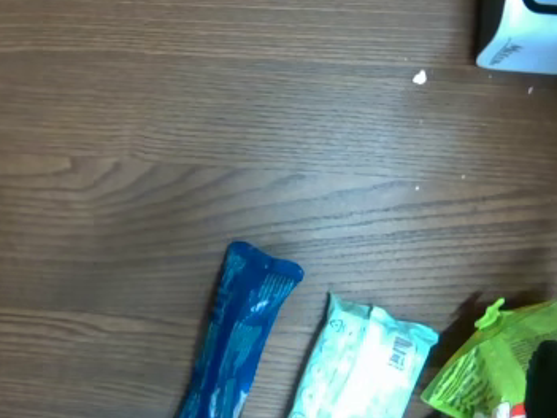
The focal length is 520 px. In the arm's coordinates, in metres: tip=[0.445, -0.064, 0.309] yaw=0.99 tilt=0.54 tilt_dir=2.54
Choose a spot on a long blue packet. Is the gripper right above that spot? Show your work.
Long blue packet: pixel (262, 278)
Going straight down, the gripper lands at: (241, 266)
Gap right in the image ≈ 0.016 m
Gap up in the image ≈ -0.008 m
Image right, in the arm's axes = (cos(yaw), sin(yaw)) = (cos(0.99), sin(0.99)) = (0.549, 0.836)
Image up, in the arm's axes = (-sin(yaw), cos(yaw)) = (-0.836, 0.549)
Move = gap right × image right + gap up × image up = 0.016 × (0.549, 0.836) + (-0.008) × (-0.836, 0.549) = (0.015, 0.009) m
Target = tip + move = (0.445, -0.064) + (0.015, 0.009) = (0.460, -0.055) m
Length of the move = √(0.015² + 0.009²) = 0.017 m
Lined up (within 0.02 m)? 0.017 < 0.02, so yes
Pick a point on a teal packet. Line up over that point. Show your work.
Teal packet: pixel (370, 352)
Going straight down, the gripper lands at: (241, 266)
Gap right in the image ≈ 0.094 m
Gap up in the image ≈ -0.059 m
Image right, in the arm's axes = (cos(yaw), sin(yaw)) = (cos(0.99), sin(0.99)) = (0.549, 0.836)
Image up, in the arm's axes = (-sin(yaw), cos(yaw)) = (-0.836, 0.549)
Move = gap right × image right + gap up × image up = 0.094 × (0.549, 0.836) + (-0.059) × (-0.836, 0.549) = (0.101, 0.046) m
Target = tip + move = (0.445, -0.064) + (0.101, 0.046) = (0.546, -0.018) m
Length of the move = √(0.101² + 0.046²) = 0.111 m
Lined up before the move (within 0.02 m)? 0.111 ≥ 0.02, so no
